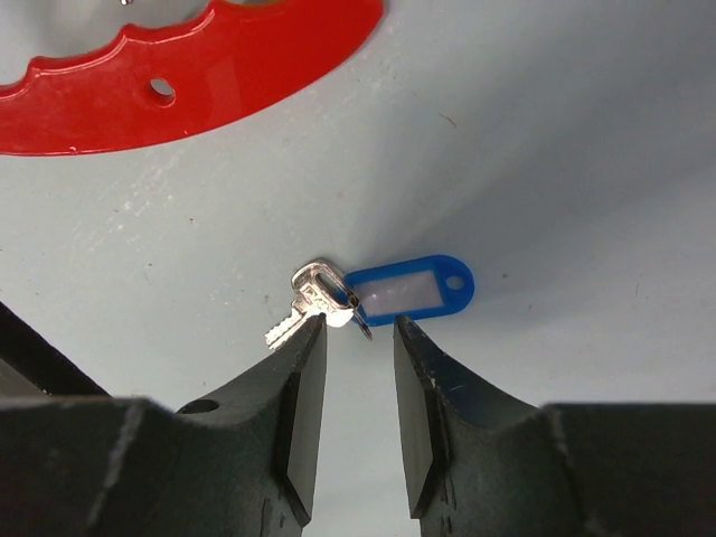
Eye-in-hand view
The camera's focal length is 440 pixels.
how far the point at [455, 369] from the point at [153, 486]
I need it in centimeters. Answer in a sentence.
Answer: The point at [455, 369] and the point at [153, 486] sit about 7.0 cm from each other.
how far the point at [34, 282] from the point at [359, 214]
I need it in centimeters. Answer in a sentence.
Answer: The point at [34, 282] and the point at [359, 214] sit about 16.7 cm from each other.
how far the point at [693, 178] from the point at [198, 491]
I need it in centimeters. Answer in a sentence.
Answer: The point at [693, 178] and the point at [198, 491] sit about 13.2 cm from each other.
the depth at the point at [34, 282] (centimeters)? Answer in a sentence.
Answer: Seen from the camera, the point at [34, 282] lies at a depth of 20.3 cm.
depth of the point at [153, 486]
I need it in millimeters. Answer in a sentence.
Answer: The z-distance from the camera to the point at [153, 486] is 34 mm.
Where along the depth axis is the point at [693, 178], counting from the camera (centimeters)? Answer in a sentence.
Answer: From where the picture was taken, the point at [693, 178] is about 11.2 cm away.
